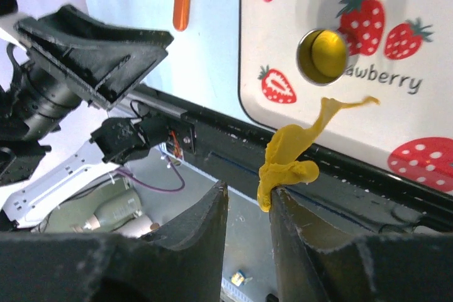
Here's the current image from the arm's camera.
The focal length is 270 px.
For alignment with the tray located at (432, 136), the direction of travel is right.
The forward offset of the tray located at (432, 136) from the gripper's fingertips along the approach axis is 0.109 m.
